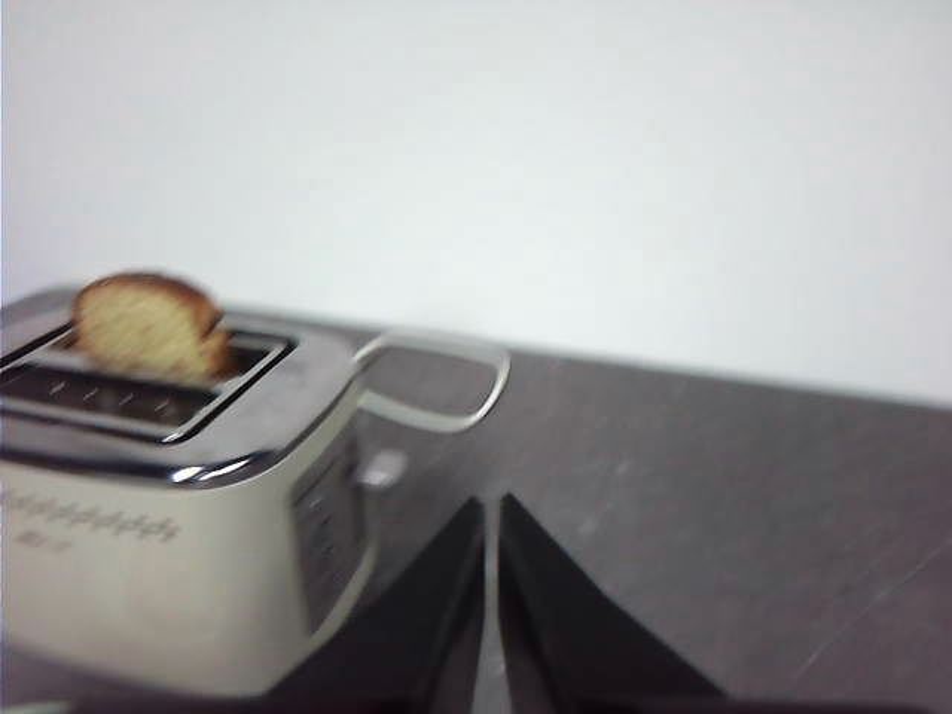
Which direction on screen, down or up, brings the toaster to the bread?
up
Horizontally speaking, does the bread need to move left or right to be in the middle of the image?
right
Is the bread narrower than a width of 4 cm? True or false?
false
